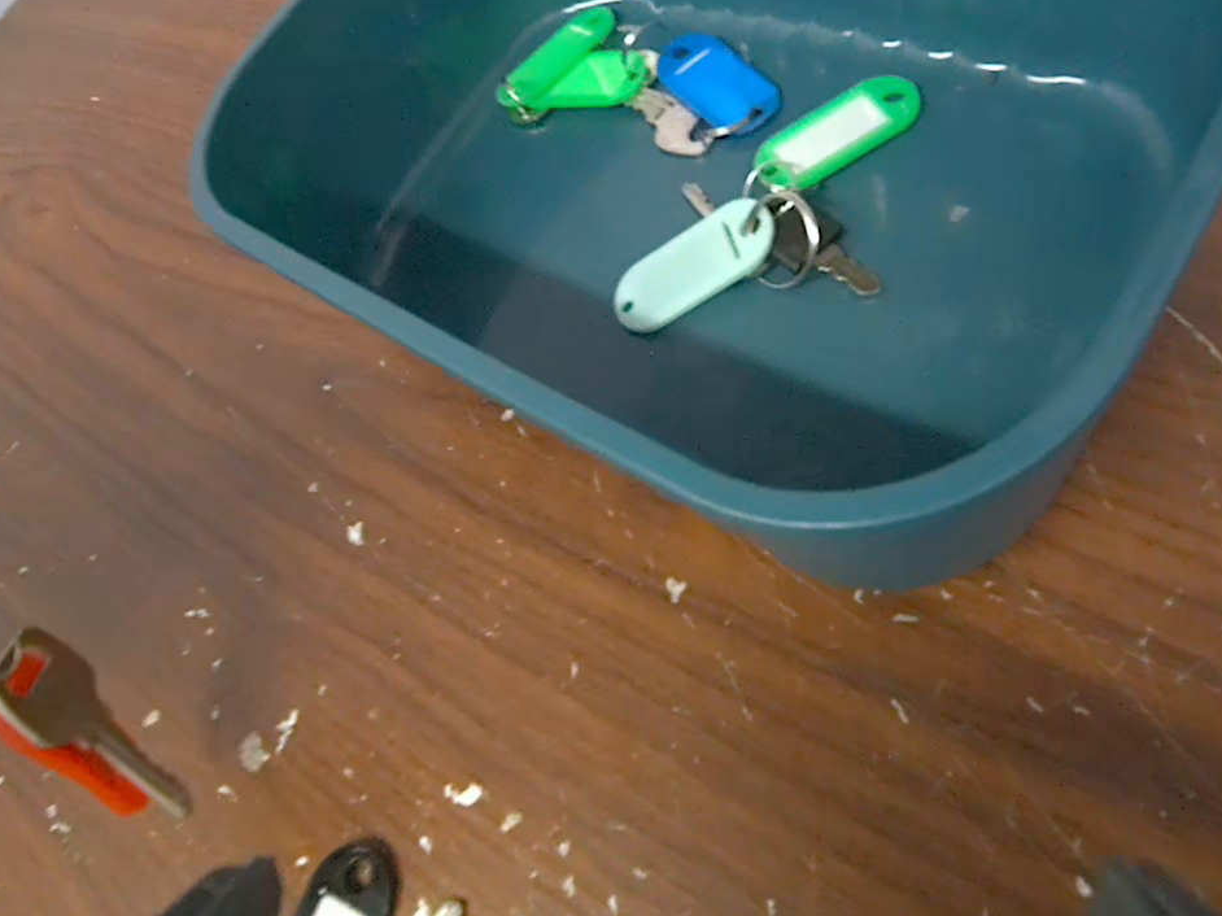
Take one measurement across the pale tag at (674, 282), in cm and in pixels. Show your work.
Physical span ≈ 5.0 cm
Edge pixels: (618, 320), (774, 217)
Span in pixels = √((774 - 618)² + (320 - 217)²) = 187 px
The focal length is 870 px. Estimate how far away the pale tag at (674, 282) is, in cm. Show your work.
Depth = focal length · physical span / span in pixels = 870 · 5.0 / 187 = 23.3 cm
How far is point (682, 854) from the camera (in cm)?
18.1
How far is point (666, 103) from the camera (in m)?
0.277
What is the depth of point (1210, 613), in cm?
16.9
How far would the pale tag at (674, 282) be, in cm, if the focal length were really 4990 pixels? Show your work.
Depth = focal length · physical span / span in pixels = 4990 · 5.0 / 187 = 133.4 cm
